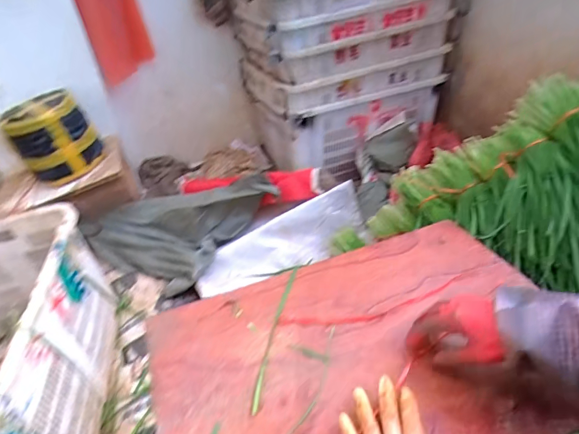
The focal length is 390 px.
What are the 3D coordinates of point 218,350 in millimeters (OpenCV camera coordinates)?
(-104, 195, 563)

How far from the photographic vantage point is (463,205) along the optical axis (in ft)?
2.962

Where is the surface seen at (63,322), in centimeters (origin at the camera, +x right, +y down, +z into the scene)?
(-47.6, 22.2, 80.4)

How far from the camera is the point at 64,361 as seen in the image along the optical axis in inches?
29.39

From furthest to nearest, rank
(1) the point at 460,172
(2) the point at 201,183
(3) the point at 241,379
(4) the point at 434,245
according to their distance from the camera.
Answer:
(2) the point at 201,183 > (1) the point at 460,172 > (4) the point at 434,245 > (3) the point at 241,379

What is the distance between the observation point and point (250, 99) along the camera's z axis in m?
1.757

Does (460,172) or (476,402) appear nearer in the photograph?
(476,402)

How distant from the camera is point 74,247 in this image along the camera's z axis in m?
0.912

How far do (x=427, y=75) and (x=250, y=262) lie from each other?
0.947 m

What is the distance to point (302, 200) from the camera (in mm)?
1314

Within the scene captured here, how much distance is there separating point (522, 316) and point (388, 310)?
20.8 cm

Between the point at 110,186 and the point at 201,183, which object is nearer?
the point at 110,186

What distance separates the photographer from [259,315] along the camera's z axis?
0.610 metres

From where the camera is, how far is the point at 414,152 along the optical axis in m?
1.437

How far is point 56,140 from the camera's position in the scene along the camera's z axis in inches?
45.57

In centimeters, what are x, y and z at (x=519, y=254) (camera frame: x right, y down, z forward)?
(42.0, 6.8, 71.0)

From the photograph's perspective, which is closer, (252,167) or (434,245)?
(434,245)

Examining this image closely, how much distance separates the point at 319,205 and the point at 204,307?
2.167ft

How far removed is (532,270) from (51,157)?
51.76 inches

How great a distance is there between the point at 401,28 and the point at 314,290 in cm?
104.2

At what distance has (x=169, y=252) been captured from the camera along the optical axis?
3.959ft

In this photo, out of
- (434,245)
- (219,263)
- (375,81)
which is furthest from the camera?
(375,81)

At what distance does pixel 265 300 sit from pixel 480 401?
32.8 centimetres
